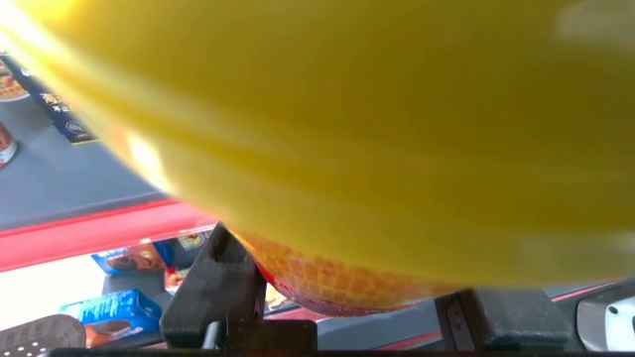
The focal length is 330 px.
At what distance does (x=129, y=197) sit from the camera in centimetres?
31.0

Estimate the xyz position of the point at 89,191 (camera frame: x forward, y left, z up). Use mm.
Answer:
(310, 219, -9)

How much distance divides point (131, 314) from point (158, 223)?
304mm

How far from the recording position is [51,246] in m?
0.302

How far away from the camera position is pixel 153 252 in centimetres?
59.4

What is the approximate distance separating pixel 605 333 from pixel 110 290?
2.372 feet

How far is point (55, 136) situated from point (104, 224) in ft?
0.420

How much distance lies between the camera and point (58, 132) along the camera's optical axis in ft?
1.146

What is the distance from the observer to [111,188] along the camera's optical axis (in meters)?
0.314

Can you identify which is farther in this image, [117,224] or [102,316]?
[102,316]

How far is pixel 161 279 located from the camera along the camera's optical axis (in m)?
0.615

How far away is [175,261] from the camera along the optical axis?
62.5cm

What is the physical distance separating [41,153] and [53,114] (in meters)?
0.051

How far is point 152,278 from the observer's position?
0.616 meters

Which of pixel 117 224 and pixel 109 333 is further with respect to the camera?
pixel 109 333

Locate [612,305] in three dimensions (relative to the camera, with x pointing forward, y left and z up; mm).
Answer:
(317, -293, -122)

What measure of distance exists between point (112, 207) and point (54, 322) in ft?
0.356

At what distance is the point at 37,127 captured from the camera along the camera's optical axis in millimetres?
350

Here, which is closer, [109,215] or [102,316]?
[109,215]

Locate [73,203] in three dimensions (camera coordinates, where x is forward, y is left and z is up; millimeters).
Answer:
(302, 229, -20)

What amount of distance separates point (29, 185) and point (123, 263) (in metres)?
0.346
